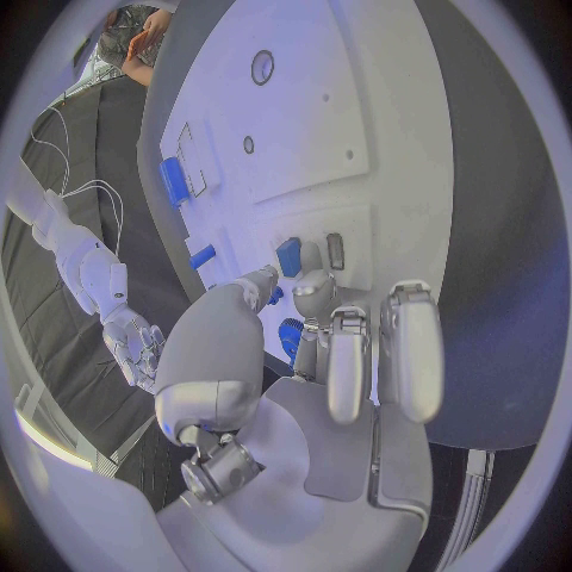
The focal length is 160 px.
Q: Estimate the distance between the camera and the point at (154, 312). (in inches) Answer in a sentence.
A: Looking through the camera, the point at (154, 312) is about 35.6 inches away.
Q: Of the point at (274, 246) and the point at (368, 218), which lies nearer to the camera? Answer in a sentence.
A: Between the point at (274, 246) and the point at (368, 218), the lens is nearest to the point at (368, 218).
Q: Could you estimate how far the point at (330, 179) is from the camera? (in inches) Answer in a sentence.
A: Along the camera's viewing axis, the point at (330, 179) is 3.6 inches out.
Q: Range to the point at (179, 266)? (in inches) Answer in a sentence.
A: Looking through the camera, the point at (179, 266) is about 19.7 inches away.
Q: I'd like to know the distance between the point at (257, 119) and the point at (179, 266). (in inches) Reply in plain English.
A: Straight-line distance, the point at (257, 119) to the point at (179, 266): 21.6 inches.
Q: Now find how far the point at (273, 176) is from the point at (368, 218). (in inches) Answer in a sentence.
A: The point at (368, 218) and the point at (273, 176) are 3.0 inches apart.
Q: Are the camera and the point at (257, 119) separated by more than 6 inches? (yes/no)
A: no
